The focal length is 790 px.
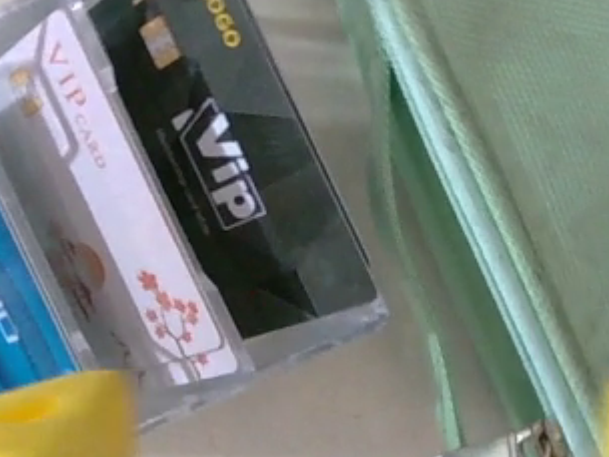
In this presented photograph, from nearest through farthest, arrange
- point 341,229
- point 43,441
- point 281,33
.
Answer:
point 43,441, point 341,229, point 281,33

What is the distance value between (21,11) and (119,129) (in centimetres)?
3.6

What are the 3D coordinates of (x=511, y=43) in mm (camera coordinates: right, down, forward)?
(41, -36, 150)

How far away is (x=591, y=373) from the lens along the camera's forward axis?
15.5cm

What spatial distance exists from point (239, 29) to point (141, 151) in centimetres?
3.6

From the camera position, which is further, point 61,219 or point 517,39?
point 61,219

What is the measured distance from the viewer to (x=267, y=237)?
0.183m

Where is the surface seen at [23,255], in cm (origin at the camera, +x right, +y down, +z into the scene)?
(-6.6, 0.6, 19.2)

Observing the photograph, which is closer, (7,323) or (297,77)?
(7,323)

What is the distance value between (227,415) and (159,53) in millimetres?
114

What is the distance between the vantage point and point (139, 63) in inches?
7.22

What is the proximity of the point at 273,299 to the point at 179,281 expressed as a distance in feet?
0.071

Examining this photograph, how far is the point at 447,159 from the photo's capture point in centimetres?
15.2

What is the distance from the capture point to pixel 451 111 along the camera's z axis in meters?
0.148

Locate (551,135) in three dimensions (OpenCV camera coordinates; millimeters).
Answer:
(49, -18, 152)

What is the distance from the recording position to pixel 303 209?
6.96 inches

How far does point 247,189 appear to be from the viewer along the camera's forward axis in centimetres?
18.2

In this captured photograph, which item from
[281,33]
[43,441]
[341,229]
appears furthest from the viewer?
[281,33]

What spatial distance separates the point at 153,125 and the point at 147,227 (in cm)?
2.5

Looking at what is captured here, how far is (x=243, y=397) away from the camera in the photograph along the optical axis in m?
0.242

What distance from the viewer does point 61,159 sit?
192 mm

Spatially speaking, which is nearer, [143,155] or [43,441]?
[43,441]
